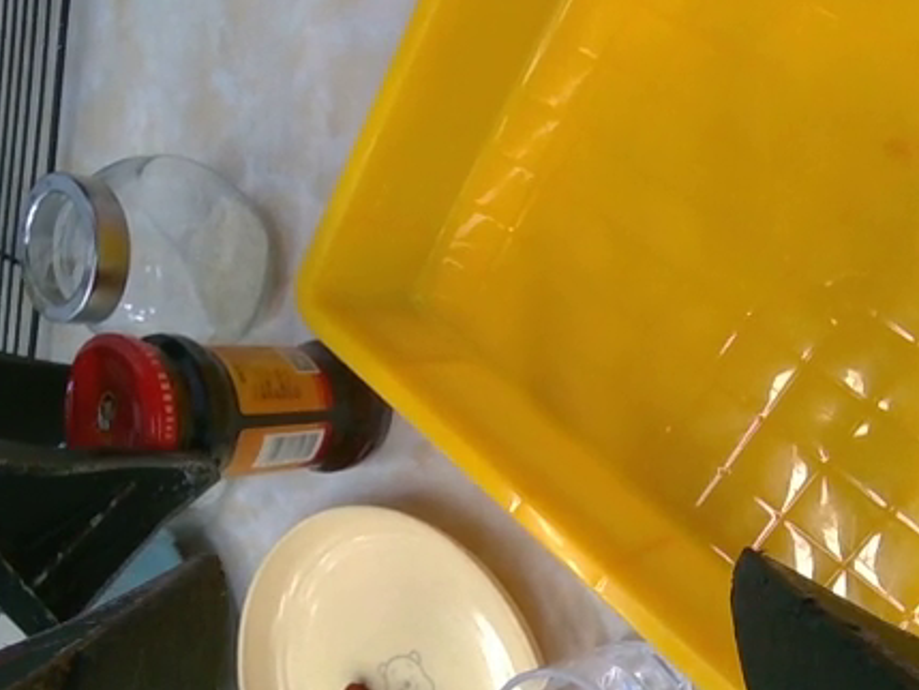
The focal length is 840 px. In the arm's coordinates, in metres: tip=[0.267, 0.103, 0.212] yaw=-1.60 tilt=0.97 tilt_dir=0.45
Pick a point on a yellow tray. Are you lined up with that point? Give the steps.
Yellow tray: at (776, 245)
Spot straight below the gripper: (784, 491)
Offset right in the picture: about -0.004 m
Offset up in the picture: about 0.091 m
Picture right, in the arm's axes = (cos(yaw), sin(yaw)) = (cos(-1.60), sin(-1.60)) = (-0.029, -1.000)
Picture up, in the arm's axes = (-sin(yaw), cos(yaw)) = (1.000, -0.029)
Move = offset right * picture right + offset up * picture up = -0.004 * (-0.029, -1.000) + 0.091 * (1.000, -0.029) = (0.091, 0.001) m
Target = tip + move = (0.267, 0.103) + (0.091, 0.001) = (0.358, 0.104) m
Length of the move = sqrt(0.091^2 + 0.001^2) = 0.091 m
Lined up (within 0.02 m)? 0.091 >= 0.02, so no
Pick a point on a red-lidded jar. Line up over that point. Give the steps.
Red-lidded jar: at (268, 408)
Spot straight below the gripper: (784, 491)
Offset right in the picture: about -0.191 m
Offset up in the picture: about 0.028 m
Picture right, in the arm's axes = (cos(yaw), sin(yaw)) = (cos(-1.60), sin(-1.60)) = (-0.029, -1.000)
Picture up, in the arm's axes = (-sin(yaw), cos(yaw)) = (1.000, -0.029)
Move = offset right * picture right + offset up * picture up = -0.191 * (-0.029, -1.000) + 0.028 * (1.000, -0.029) = (0.034, 0.190) m
Target = tip + move = (0.267, 0.103) + (0.034, 0.190) = (0.301, 0.293) m
Length of the move = sqrt(0.034^2 + 0.190^2) = 0.193 m
Lined up before moving (within 0.02 m)? 0.193 >= 0.02, so no
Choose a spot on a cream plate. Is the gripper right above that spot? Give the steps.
Cream plate: at (367, 598)
Spot straight below the gripper: (784, 491)
Offset right in the picture: about -0.207 m
Offset up in the picture: about -0.068 m
Picture right, in the arm's axes = (cos(yaw), sin(yaw)) = (cos(-1.60), sin(-1.60)) = (-0.029, -1.000)
Picture up, in the arm's axes = (-sin(yaw), cos(yaw)) = (1.000, -0.029)
Move = offset right * picture right + offset up * picture up = -0.207 * (-0.029, -1.000) + (-0.068) * (1.000, -0.029) = (-0.062, 0.209) m
Target = tip + move = (0.267, 0.103) + (-0.062, 0.209) = (0.205, 0.312) m
Length of the move = sqrt((-0.062)^2 + 0.209^2) = 0.218 m
Lined up (within 0.02 m)? 0.218 >= 0.02, so no
